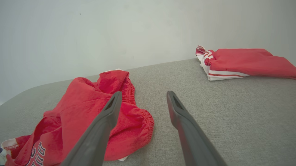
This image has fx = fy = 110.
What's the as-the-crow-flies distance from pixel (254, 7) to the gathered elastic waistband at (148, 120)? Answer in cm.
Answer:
Approx. 68.3 centimeters
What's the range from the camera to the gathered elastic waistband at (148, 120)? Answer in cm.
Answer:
Approx. 17.2 centimeters
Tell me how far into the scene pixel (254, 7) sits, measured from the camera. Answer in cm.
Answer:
Approx. 45.7 centimeters
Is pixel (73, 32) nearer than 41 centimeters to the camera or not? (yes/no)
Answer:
No
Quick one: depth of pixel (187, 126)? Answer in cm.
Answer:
Approx. 7.6 centimeters
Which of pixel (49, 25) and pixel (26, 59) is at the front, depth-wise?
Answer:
Pixel (49, 25)
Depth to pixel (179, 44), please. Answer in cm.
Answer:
Approx. 55.6 centimeters
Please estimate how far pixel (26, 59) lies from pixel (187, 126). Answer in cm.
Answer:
Approx. 97.2 centimeters
